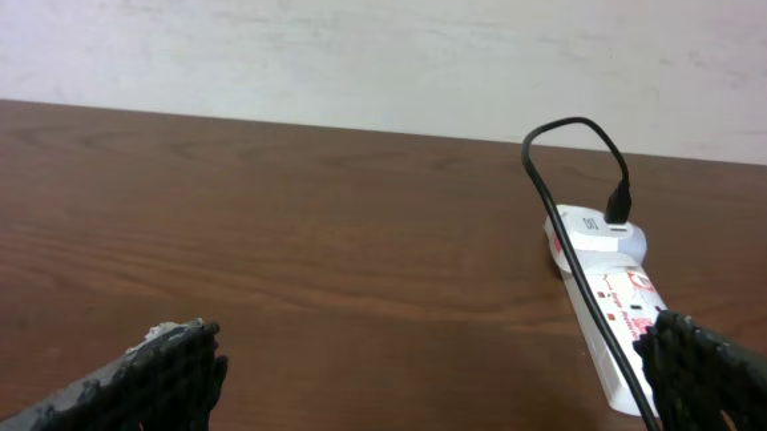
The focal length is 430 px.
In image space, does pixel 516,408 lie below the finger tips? Yes.
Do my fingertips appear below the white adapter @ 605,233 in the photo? Yes.
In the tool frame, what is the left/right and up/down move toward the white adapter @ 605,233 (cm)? You'd move 15.4 centimeters right and 10.6 centimeters down.
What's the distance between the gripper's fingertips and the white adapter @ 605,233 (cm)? About 31.2 centimeters straight-line.
